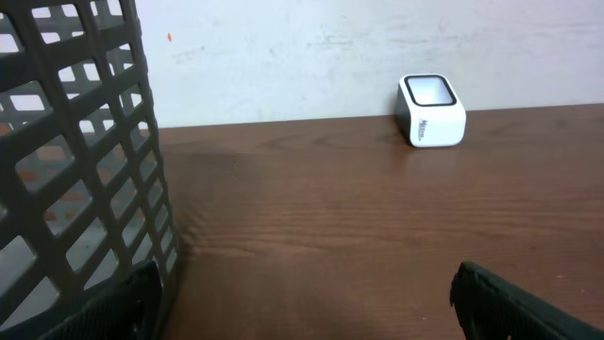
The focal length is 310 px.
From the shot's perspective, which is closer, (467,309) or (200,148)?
(467,309)

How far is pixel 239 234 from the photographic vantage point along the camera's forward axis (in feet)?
1.134

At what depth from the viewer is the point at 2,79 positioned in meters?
0.103

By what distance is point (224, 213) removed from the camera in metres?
0.376

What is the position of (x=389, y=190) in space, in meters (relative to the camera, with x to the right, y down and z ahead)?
(0.113, 0.026, 0.408)

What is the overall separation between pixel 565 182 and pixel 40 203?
21.39 inches

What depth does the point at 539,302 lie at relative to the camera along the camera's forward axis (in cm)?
6.7

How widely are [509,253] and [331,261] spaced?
0.601 feet

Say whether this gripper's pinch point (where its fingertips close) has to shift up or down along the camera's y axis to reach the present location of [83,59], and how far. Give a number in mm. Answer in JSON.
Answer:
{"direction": "up", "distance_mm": 85}

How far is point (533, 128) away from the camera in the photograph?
1.780 feet

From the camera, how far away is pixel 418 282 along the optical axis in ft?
0.938

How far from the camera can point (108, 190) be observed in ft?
0.533

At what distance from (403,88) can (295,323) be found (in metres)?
0.406

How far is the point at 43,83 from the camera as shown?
4.69 inches

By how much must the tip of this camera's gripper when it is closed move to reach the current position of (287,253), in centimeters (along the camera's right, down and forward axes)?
(-1.7, 5.3, 22.6)

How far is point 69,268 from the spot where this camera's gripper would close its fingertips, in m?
0.112

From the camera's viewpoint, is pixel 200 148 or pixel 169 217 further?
pixel 200 148

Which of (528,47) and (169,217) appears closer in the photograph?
(169,217)

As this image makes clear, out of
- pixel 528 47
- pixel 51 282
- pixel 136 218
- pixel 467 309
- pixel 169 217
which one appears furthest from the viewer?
pixel 528 47

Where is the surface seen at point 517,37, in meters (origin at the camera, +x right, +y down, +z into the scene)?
(0.382, -0.239, 0.542)

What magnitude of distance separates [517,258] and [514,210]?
0.083 metres

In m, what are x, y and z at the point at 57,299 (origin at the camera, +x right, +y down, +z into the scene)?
(-0.106, 0.055, 0.130)

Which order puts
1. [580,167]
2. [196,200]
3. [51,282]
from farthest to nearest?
[580,167], [196,200], [51,282]

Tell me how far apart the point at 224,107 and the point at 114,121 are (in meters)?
0.429

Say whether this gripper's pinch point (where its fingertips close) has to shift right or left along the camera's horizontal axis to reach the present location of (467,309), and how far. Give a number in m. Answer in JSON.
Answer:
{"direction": "right", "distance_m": 0.048}

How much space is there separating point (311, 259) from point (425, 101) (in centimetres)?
32.2

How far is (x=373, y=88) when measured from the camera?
1.904 ft
